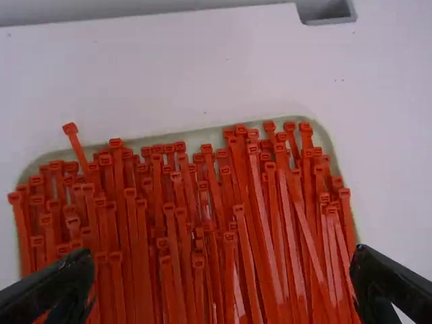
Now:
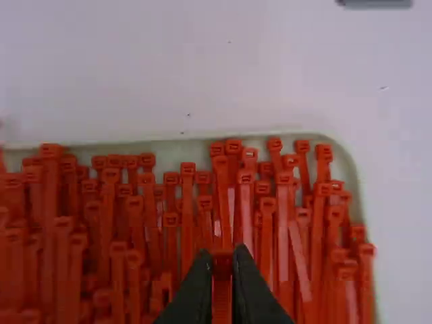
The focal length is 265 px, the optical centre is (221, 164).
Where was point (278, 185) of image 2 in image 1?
[276, 153]
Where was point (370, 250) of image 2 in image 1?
[347, 192]
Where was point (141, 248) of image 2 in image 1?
[184, 206]
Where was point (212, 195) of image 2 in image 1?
[230, 165]
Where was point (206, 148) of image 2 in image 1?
[221, 133]
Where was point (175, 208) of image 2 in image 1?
[204, 177]
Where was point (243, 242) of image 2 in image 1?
[256, 194]
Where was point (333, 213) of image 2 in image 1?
[317, 169]
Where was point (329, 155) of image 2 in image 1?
[309, 129]
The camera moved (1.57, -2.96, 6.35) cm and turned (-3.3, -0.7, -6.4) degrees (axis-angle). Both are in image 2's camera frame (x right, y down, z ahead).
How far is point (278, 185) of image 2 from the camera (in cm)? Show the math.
Same point in image 1: (276, 153)
Lens distortion: small
Corrected for the turn = (276, 153) rotated by (3.3, 0.7, 6.4) degrees = (281, 144)
Shift in y = 144 - 185 = -41 px
Pixels from centre = 144 - 164 = -20 px
Depth = (focal length · move down - pixels from centre · move ahead) / shift = (265 · (-2.96) - (-20) · 6.35) / (-41) = (-784.4 - (-127)) / (-41) = -657.4 / (-41) = 16.0 cm
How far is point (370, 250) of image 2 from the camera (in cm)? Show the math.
Same point in image 1: (347, 192)
Lens distortion: small
Corrected for the turn = (347, 192) rotated by (3.3, 0.7, 6.4) degrees = (347, 191)
Shift in y = 191 - 250 = -59 px
Pixels from centre = 191 - 164 = 27 px
Depth = (focal length · move down - pixels from centre · move ahead) / shift = (265 · (-2.96) - 27 · 6.35) / (-59) = (-784.4 - 171.45) / (-59) = -955.85 / (-59) = 16.2 cm
